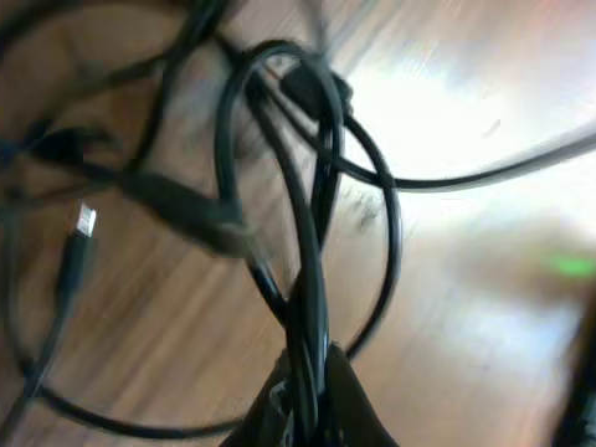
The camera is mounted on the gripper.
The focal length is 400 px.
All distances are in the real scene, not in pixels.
Q1. Calculate the distance from the spot at pixel <380, 51> to the spot at pixel <541, 185>. No need to be exact.
A1. ~16cm.

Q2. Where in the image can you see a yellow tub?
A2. Not in this picture.

Q3. Estimate depth: the small silver-tipped plug. No need to be exact.
A3. ~13cm.

